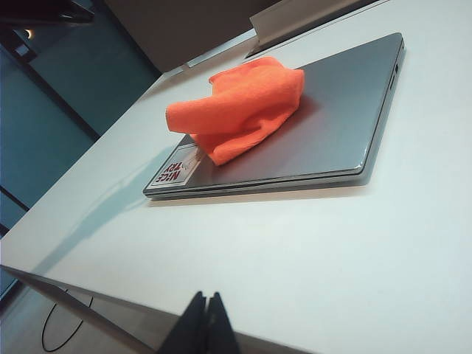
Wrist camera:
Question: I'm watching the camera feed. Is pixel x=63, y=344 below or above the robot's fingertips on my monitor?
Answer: below

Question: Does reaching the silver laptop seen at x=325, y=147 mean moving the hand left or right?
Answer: right

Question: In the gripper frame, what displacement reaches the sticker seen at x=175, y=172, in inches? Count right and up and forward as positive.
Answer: [-3.4, -6.0, 12.9]

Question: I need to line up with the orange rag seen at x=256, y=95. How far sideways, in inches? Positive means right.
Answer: 0.8

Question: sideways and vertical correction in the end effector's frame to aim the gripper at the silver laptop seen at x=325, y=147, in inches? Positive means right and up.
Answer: [3.3, -2.3]

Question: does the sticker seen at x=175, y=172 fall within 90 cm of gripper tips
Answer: yes

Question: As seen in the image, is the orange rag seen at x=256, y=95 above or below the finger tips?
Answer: above

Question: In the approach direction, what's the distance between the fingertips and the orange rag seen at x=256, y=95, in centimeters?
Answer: 29.9

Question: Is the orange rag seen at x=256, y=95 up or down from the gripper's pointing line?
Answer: down

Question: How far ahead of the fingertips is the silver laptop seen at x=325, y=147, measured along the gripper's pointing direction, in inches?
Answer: 8.7

